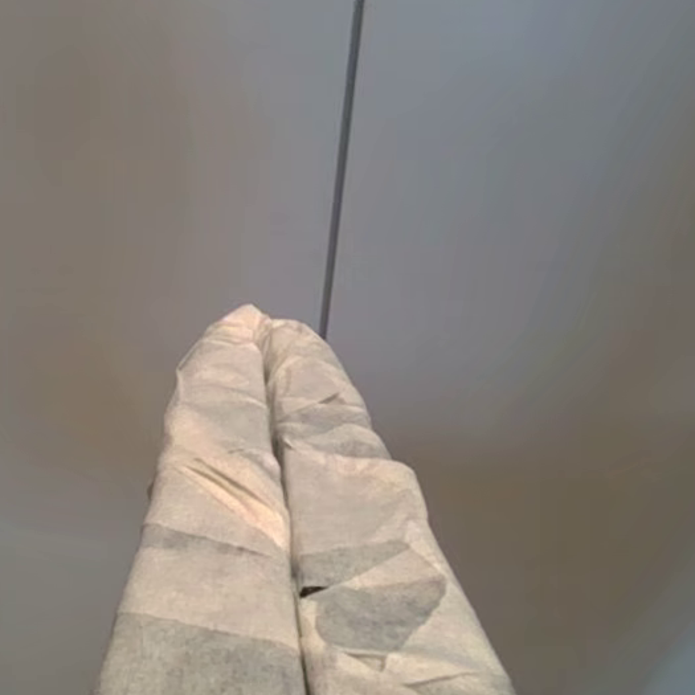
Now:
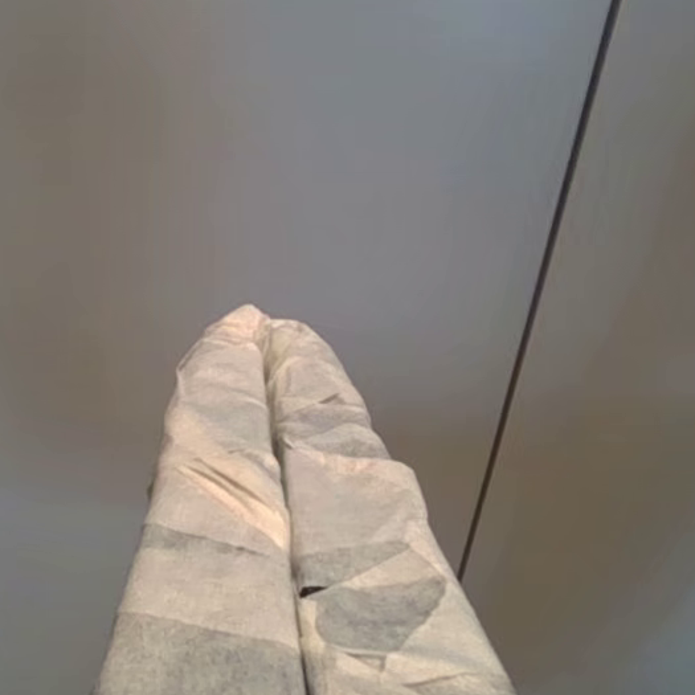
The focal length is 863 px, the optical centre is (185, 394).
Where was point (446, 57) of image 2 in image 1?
[215, 60]
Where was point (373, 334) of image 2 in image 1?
[181, 337]
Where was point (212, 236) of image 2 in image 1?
[14, 233]
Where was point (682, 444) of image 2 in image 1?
[494, 459]
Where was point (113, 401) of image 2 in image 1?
out of view
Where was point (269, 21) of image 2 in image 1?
[40, 19]
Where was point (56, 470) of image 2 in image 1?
out of view
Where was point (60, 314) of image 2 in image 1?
out of view
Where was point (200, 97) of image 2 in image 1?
out of view
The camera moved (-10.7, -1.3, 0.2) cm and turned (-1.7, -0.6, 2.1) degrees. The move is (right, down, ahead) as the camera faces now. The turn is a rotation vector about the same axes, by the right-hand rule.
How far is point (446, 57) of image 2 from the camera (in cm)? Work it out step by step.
In image 1: (215, 60)
Lens distortion: small
Corrected for the turn = (215, 60) rotated by (1.7, 0.6, -2.1) degrees = (212, 29)
Disparity in x = 212 - 446 = -234 px
Pixels from centre = 212 - 185 = 27 px
Depth = (focal length * move right - pixels from centre * move ahead) / disparity = (863 * (-10.7) - 27 * 0.2) / (-234) = (-9234.1 - 5.4) / (-234) = -9239.5 / (-234) = 39.5 cm
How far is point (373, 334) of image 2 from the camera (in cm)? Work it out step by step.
In image 1: (181, 337)
Lens distortion: small
Corrected for the turn = (181, 337) rotated by (1.7, 0.6, -2.1) degrees = (187, 311)
Disparity in x = 187 - 373 = -186 px
Pixels from centre = 187 - 185 = 2 px
Depth = (focal length * move right - pixels from centre * move ahead) / disparity = (863 * (-10.7) - 2 * 0.2) / (-186) = (-9234.1 - 0.4) / (-186) = -9234.5 / (-186) = 49.6 cm
